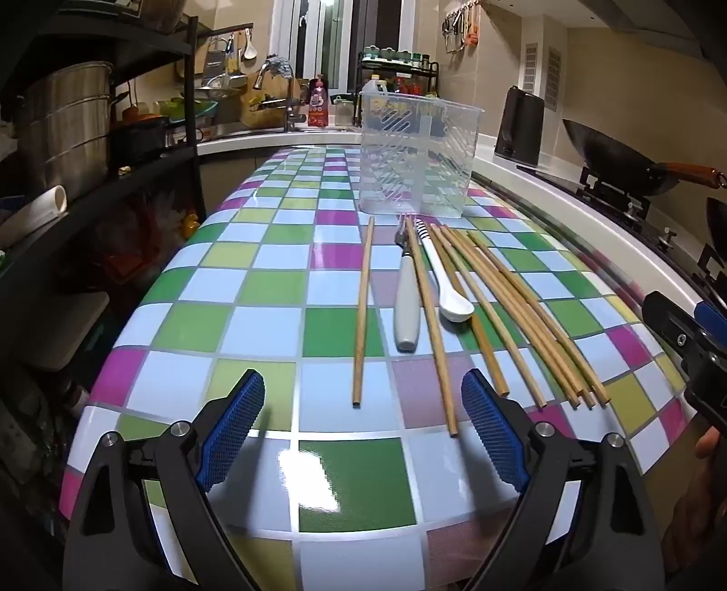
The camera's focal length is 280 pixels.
Question: Ranking the surface at x=151, y=259 and the surface at x=506, y=358 by distance from the camera, which comes out farther?
Answer: The surface at x=151, y=259, by depth.

Question: How much distance separates the camera from the surface at x=424, y=297?
Answer: 19.7 centimeters.

Question: I'm wondering how far the surface at x=151, y=259 is from the surface at x=350, y=151.
Answer: Roughly 64.5 centimeters.

Question: nearer the camera? the surface at x=409, y=240 or the surface at x=504, y=196
Answer: The surface at x=409, y=240 is nearer.

